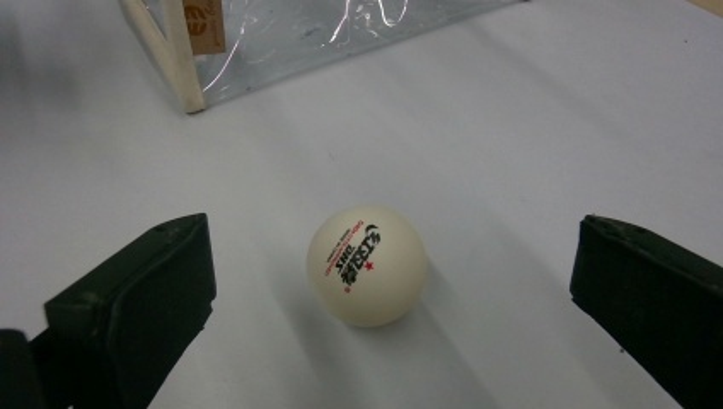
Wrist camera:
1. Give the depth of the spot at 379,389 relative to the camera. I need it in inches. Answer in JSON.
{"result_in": 4.8}
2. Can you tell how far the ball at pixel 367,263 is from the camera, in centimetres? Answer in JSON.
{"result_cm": 10.3}
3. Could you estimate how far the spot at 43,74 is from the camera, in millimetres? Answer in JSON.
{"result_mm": 207}
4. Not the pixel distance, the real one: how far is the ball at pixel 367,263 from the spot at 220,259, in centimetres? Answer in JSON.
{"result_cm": 7.1}
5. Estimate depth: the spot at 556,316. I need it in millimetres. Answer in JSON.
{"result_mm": 136}
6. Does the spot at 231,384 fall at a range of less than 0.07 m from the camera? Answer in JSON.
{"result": false}
